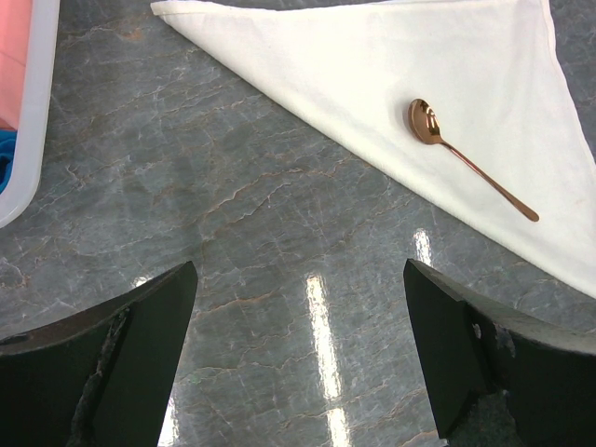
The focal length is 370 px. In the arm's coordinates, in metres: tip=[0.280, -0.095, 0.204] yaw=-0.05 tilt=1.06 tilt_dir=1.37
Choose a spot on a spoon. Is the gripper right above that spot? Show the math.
Spoon: pixel (421, 115)
Going straight down, the gripper lands at: (247, 278)
Error right in the picture ~ 0.174 m
Error up in the picture ~ 0.166 m
Picture right, in the arm's axes = (cos(yaw), sin(yaw)) = (cos(-0.05), sin(-0.05)) = (0.999, -0.050)
Picture up, in the arm's axes = (-sin(yaw), cos(yaw)) = (0.050, 0.999)
Move = error right * picture right + error up * picture up = 0.174 * (0.999, -0.050) + 0.166 * (0.050, 0.999) = (0.182, 0.157) m
Goal = tip + move = (0.280, -0.095) + (0.182, 0.157) = (0.462, 0.062) m
Length of the move = sqrt(0.182**2 + 0.157**2) = 0.240 m
Lined up (within 0.02 m)? 0.240 >= 0.02, so no
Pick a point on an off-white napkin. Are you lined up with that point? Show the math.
Off-white napkin: pixel (346, 67)
Going straight down, the gripper lands at: (247, 278)
Error right in the picture ~ 0.099 m
Error up in the picture ~ 0.219 m
Picture right, in the arm's axes = (cos(yaw), sin(yaw)) = (cos(-0.05), sin(-0.05)) = (0.999, -0.050)
Picture up, in the arm's axes = (-sin(yaw), cos(yaw)) = (0.050, 0.999)
Move = error right * picture right + error up * picture up = 0.099 * (0.999, -0.050) + 0.219 * (0.050, 0.999) = (0.110, 0.214) m
Goal = tip + move = (0.280, -0.095) + (0.110, 0.214) = (0.390, 0.119) m
Length of the move = sqrt(0.110**2 + 0.214**2) = 0.241 m
Lined up (within 0.02 m)? 0.241 >= 0.02, so no
